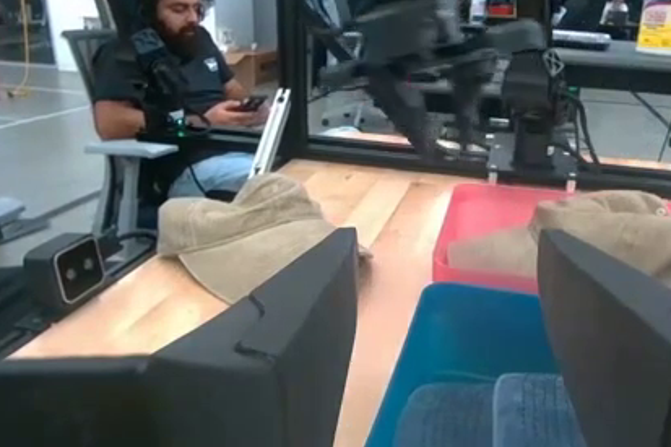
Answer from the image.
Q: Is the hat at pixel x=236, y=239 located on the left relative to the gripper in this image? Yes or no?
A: yes
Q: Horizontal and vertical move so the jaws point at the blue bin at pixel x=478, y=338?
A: right: 4.0 cm / down: 18.8 cm
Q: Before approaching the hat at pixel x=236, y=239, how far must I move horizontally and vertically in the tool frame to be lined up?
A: left: 16.7 cm / down: 18.3 cm
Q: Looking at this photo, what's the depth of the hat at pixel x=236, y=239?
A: roughly 48.4 cm
